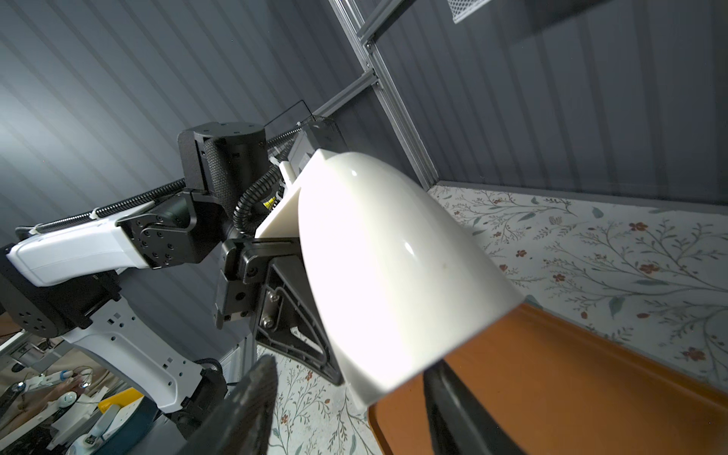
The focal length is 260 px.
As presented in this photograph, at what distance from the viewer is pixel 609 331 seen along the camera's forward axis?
293 millimetres

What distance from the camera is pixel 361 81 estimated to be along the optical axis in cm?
74.8

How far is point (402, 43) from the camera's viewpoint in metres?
0.637

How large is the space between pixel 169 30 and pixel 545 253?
0.898m

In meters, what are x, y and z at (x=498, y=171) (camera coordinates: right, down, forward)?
(0.362, -0.120, 0.631)

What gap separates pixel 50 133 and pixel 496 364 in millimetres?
953

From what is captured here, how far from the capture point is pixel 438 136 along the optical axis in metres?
0.741

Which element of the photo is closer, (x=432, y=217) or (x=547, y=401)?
(x=432, y=217)

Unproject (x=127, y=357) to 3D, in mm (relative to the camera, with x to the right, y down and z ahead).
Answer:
(-333, 186, 377)

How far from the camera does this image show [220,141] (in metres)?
0.192

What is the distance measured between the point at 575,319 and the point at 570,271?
7.6 cm

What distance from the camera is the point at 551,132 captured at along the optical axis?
0.464m

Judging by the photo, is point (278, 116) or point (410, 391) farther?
point (278, 116)

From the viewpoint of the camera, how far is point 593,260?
36.4cm

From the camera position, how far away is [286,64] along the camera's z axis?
692 millimetres

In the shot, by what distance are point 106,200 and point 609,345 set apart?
95.1 centimetres

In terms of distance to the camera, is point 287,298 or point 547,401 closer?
point 287,298
